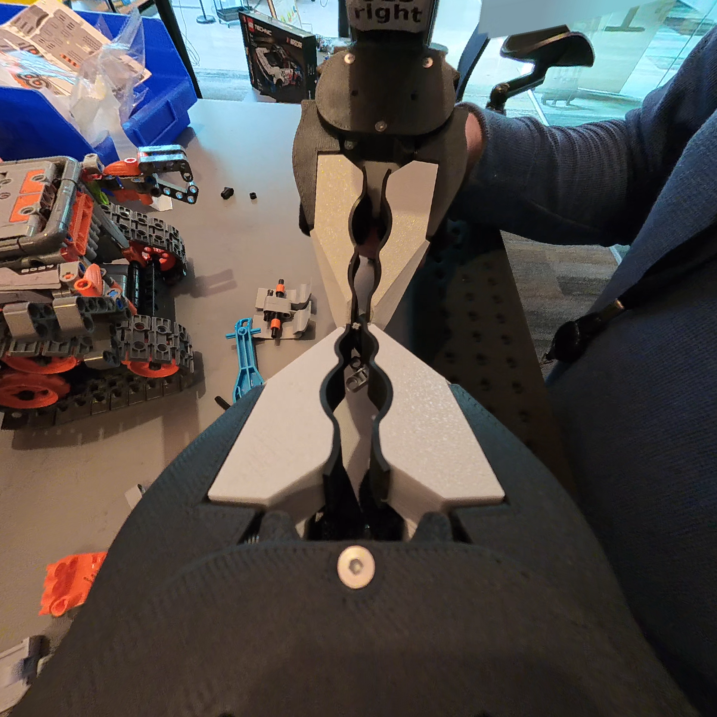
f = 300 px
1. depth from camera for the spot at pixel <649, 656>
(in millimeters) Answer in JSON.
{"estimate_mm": 43}
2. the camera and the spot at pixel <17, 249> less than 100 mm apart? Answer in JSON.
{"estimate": false}
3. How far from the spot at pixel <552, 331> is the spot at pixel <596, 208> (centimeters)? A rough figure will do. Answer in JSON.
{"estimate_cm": 160}
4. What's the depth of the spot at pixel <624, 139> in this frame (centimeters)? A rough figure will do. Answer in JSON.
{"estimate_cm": 24}
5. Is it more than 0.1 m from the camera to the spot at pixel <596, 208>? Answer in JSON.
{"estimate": true}
